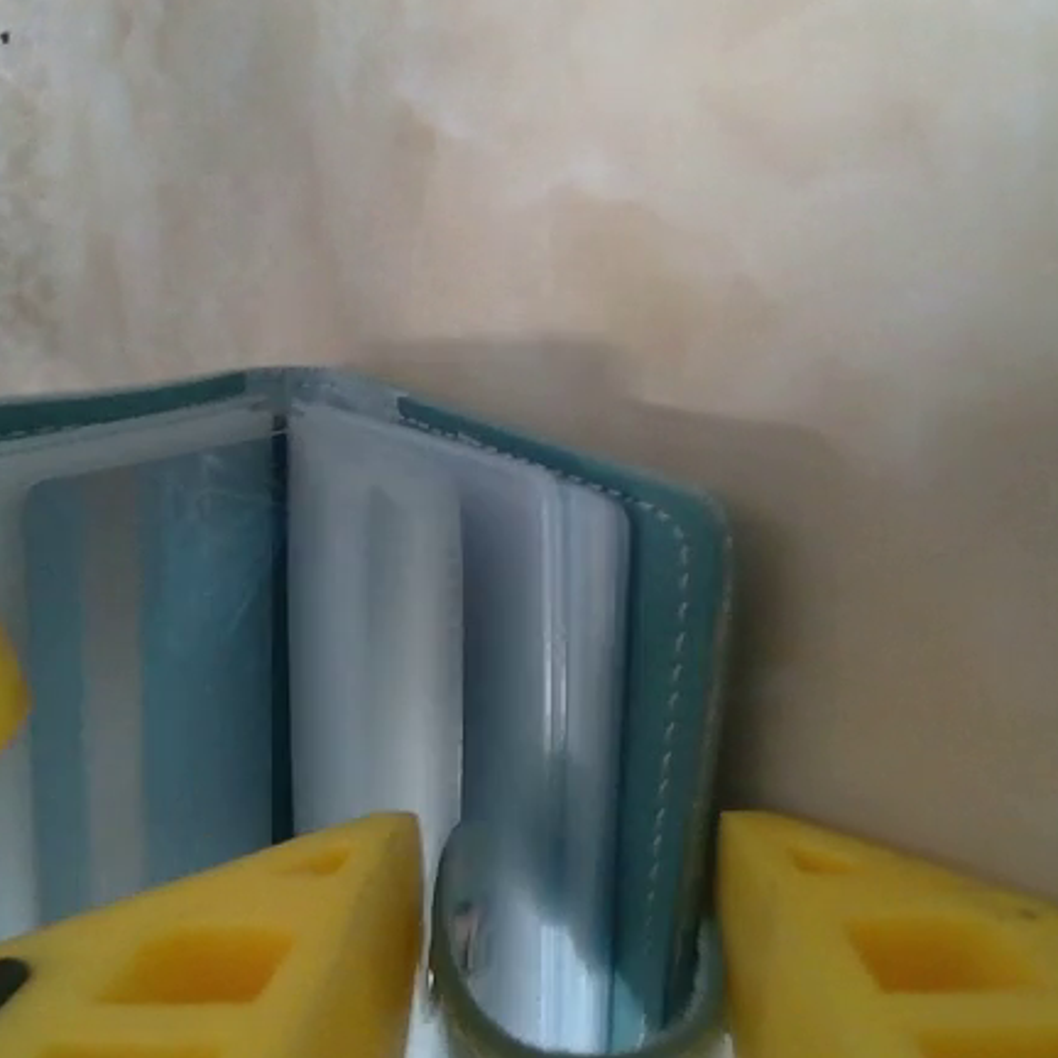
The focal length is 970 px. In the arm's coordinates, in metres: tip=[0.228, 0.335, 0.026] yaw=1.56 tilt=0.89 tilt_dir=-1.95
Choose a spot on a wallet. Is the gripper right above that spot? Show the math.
Wallet: pixel (302, 601)
Where the gripper would land: (578, 856)
Error right in the image ≈ -0.049 m
Error up in the image ≈ 0.016 m
Image right, in the arm's axes = (cos(yaw), sin(yaw)) = (cos(1.56), sin(1.56)) = (0.011, 1.000)
Image up, in the arm's axes = (-sin(yaw), cos(yaw)) = (-1.000, 0.011)
Move = error right × image right + error up × image up = -0.049 × (0.011, 1.000) + 0.016 × (-1.000, 0.011) = (-0.017, -0.049) m
Goal = tip + move = (0.228, 0.335) + (-0.017, -0.049) = (0.211, 0.286) m
Distance to move = √((-0.017)² + (-0.049)²) = 0.052 m
Lined up (within 0.02 m)? 0.052 ≥ 0.02, so no
